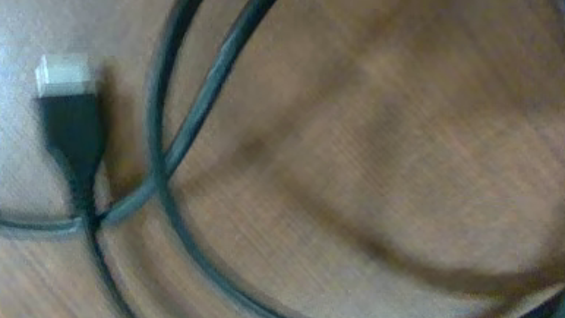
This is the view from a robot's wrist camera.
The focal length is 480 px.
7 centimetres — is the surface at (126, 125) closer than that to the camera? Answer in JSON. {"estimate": false}
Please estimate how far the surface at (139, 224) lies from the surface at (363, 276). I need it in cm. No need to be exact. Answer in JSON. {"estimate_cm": 8}
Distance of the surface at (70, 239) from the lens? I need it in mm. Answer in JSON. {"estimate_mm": 168}
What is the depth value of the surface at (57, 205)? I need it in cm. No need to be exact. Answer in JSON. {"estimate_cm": 17}
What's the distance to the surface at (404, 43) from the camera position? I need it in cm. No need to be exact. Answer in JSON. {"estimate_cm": 15}
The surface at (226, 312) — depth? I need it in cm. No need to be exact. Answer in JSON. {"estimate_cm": 16}
